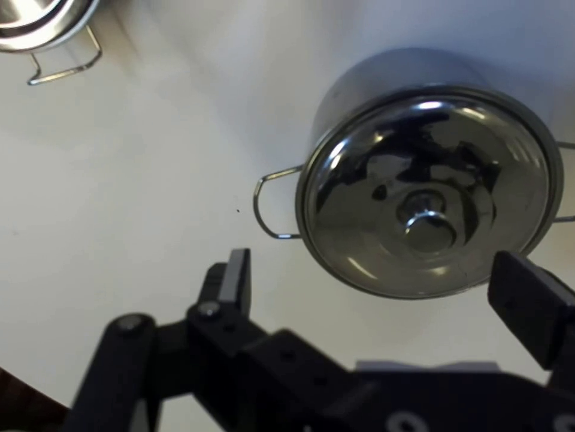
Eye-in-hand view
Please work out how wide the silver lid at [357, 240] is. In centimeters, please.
9 centimeters
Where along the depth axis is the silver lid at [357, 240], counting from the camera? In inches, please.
7 inches
